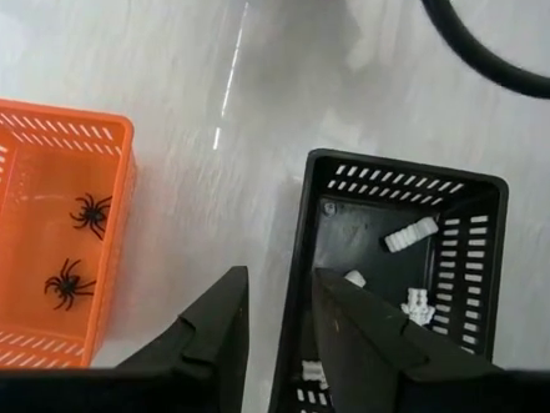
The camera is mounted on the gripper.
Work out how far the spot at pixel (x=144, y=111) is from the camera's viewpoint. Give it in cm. 28.0cm
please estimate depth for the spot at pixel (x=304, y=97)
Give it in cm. 28.8cm
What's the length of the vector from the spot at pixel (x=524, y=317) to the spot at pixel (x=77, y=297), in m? 0.295m
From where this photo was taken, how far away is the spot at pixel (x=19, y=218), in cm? 25.9cm
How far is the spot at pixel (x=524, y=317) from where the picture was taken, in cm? 27.7cm
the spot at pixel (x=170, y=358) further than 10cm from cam no
